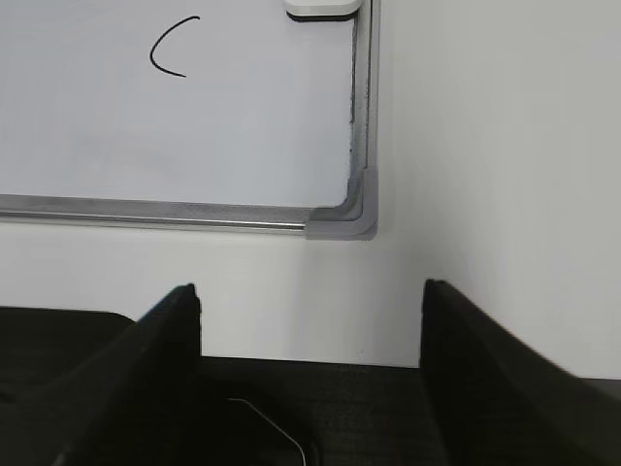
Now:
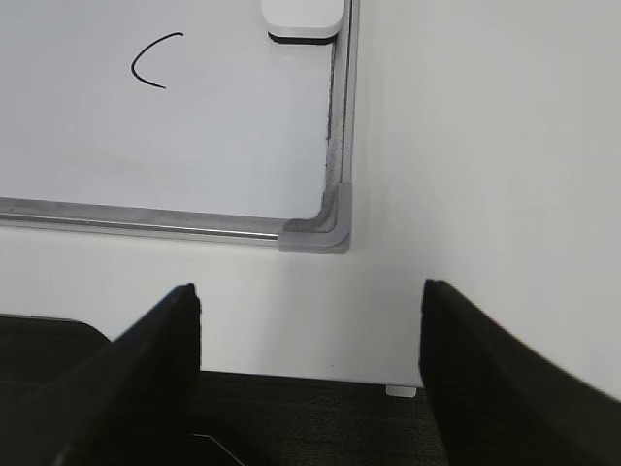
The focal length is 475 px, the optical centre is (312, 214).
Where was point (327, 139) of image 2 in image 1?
[351, 123]
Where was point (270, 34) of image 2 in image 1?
[288, 13]
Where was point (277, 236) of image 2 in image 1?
[303, 225]
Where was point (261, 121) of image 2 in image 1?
[282, 107]
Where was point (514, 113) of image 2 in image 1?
[548, 84]
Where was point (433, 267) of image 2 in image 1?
[463, 252]
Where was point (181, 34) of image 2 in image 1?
[198, 18]
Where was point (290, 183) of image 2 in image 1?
[314, 170]
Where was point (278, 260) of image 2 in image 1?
[305, 249]
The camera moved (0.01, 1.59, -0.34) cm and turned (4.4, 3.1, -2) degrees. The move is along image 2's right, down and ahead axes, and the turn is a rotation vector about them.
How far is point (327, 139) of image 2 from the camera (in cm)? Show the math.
In image 1: (351, 123)
Lens distortion: small
Corrected for the turn = (351, 123) rotated by (-4.4, -3.1, 2) degrees = (327, 162)
Shift in y = 162 - 139 = 23 px
Pixels from centre = 162 - 214 = -52 px
Depth = (focal length * move down - pixels from centre * move ahead) / shift = (475 * 1.59 - (-52) * (-0.34)) / 23 = (755.25 - 17.68) / 23 = 737.57 / 23 = 32.1 cm
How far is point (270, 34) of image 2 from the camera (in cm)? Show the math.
In image 1: (288, 13)
Lens distortion: small
Corrected for the turn = (288, 13) rotated by (-4.4, -3.1, 2) degrees = (269, 53)
Shift in y = 53 - 34 = 19 px
Pixels from centre = 53 - 214 = -161 px
Depth = (focal length * move down - pixels from centre * move ahead) / shift = (475 * 1.59 - (-161) * (-0.34)) / 19 = (755.25 - 54.74) / 19 = 700.51 / 19 = 36.9 cm
